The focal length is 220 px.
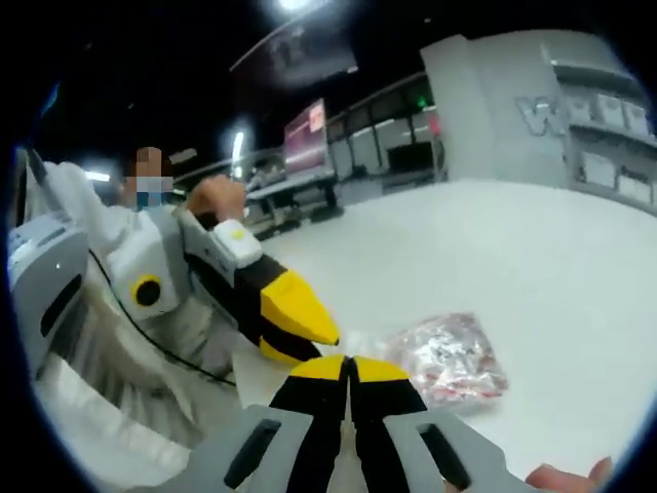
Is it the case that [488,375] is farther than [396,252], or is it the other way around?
[396,252]

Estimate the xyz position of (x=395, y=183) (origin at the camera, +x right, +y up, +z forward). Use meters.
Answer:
(0.626, 0.823, 2.375)

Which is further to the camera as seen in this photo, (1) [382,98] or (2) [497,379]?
(1) [382,98]

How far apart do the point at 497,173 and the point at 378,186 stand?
61.25 inches

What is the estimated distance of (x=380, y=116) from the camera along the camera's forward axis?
3399mm

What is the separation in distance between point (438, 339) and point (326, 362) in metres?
0.077

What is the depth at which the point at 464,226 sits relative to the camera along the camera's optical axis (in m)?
0.358

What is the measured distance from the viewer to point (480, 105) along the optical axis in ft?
5.915

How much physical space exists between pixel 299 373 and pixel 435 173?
310.4cm

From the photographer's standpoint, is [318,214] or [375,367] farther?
[318,214]

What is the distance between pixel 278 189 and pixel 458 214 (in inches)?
18.41

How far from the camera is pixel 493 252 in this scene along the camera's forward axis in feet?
0.809

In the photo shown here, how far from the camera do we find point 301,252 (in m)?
0.396

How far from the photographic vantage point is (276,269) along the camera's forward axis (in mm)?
137

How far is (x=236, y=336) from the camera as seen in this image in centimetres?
19.3

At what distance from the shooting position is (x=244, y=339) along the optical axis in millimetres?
187

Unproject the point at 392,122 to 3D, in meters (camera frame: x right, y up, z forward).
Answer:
(0.914, 2.358, 3.315)
